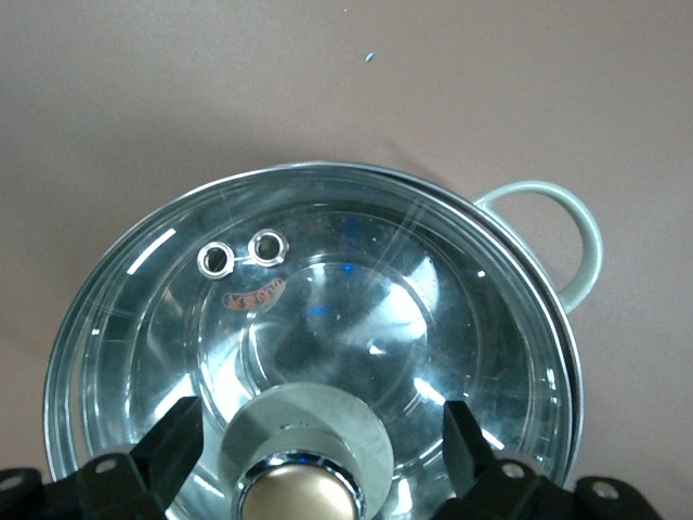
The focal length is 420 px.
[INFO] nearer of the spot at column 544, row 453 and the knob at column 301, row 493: knob at column 301, row 493
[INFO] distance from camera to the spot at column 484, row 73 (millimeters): 300
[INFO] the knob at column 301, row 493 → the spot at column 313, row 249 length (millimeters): 129
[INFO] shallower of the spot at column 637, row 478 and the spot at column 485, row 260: spot at column 485, row 260
